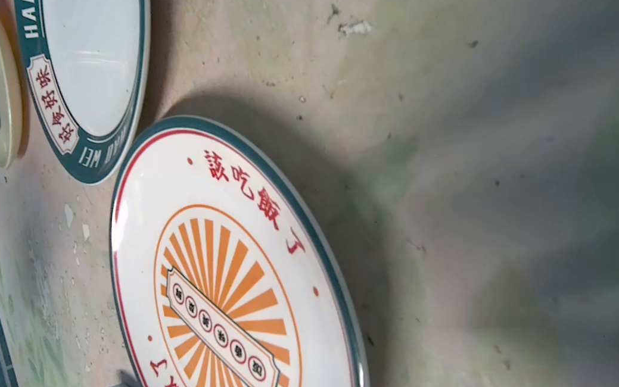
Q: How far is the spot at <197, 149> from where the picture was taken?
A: About 17.1 centimeters from the camera.
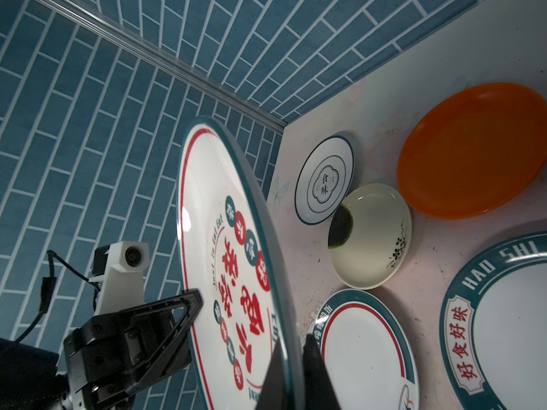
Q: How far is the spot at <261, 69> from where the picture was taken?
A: About 59.1 centimeters from the camera.
